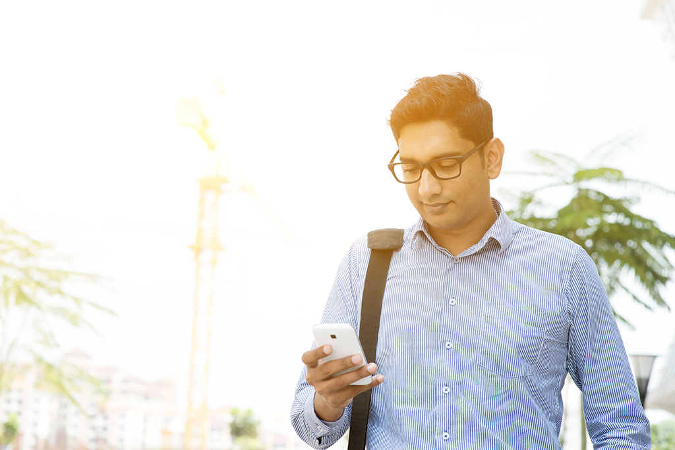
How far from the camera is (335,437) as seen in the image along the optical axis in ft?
4.31

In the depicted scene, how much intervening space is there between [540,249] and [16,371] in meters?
13.7

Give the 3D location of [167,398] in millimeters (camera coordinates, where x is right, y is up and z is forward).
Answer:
(-8403, -8582, 30469)

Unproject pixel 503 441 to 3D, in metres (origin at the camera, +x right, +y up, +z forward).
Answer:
(0.30, -0.39, 1.12)

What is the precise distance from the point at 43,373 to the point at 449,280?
14654 millimetres

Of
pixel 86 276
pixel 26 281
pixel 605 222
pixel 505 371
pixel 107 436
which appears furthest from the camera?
pixel 107 436

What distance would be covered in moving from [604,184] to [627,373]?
466 centimetres

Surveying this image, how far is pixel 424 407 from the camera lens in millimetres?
1157

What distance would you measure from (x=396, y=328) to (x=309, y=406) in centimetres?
24

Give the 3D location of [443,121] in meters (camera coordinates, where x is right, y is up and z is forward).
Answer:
(0.22, 0.21, 1.25)

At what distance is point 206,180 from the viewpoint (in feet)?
104

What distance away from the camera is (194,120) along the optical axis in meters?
26.9

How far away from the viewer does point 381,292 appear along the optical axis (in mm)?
1292

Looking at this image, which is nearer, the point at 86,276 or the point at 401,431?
the point at 401,431

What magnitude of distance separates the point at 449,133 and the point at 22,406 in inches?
671

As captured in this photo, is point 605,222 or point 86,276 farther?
point 86,276

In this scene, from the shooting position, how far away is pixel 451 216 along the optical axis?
124 cm

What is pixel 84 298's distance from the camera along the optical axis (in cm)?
1551

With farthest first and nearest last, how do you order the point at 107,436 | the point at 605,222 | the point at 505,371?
the point at 107,436 → the point at 605,222 → the point at 505,371

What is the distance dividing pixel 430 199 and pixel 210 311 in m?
29.3

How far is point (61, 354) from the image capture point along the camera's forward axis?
14.0 m

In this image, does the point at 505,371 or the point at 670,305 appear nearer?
the point at 505,371

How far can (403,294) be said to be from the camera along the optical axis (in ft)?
4.17
